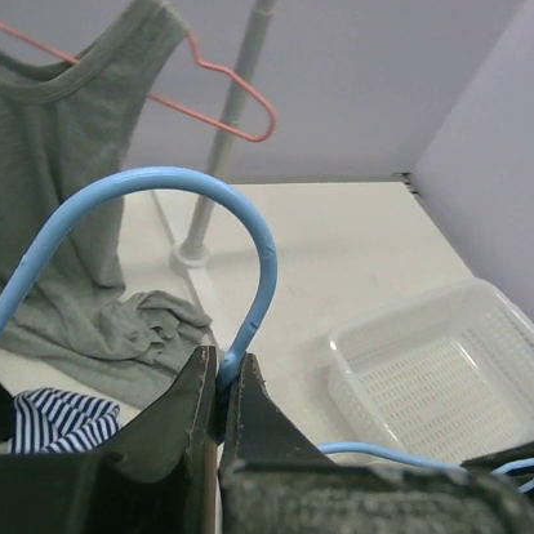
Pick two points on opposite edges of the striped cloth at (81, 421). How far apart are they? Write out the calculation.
Actual size ≈ 10.8 cm
Endpoints: (16, 421), (118, 421)
Size in pixels = 118 − 16 = 102 px
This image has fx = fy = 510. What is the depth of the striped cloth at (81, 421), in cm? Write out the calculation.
Depth = focal length × actual size ÷ size in pixels = 510 × 10.8 ÷ 102 = 54.0 cm
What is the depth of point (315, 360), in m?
0.724
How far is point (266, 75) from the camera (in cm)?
80.7
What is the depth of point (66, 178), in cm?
48.8
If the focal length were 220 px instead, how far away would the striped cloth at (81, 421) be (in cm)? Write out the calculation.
Depth = focal length × actual size ÷ size in pixels = 220 × 10.8 ÷ 102 = 23.3 cm
